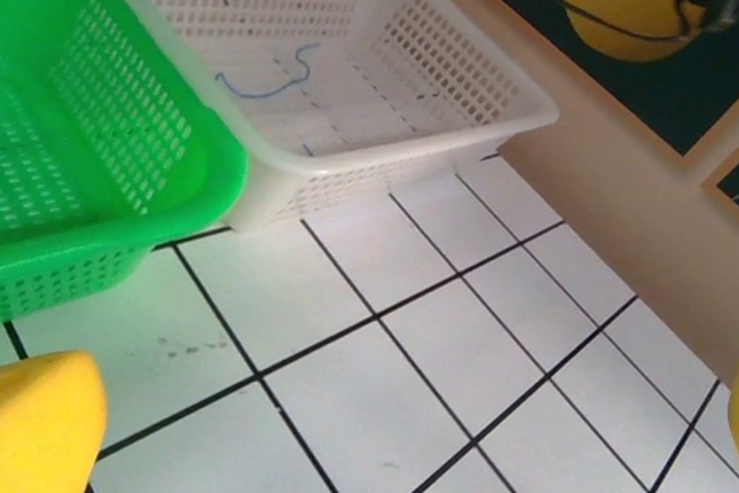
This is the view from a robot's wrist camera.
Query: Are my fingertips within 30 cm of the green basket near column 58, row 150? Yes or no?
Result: No
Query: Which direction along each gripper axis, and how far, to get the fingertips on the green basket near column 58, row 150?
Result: 22.0 cm to the left, 10.0 cm down and 28.3 cm forward
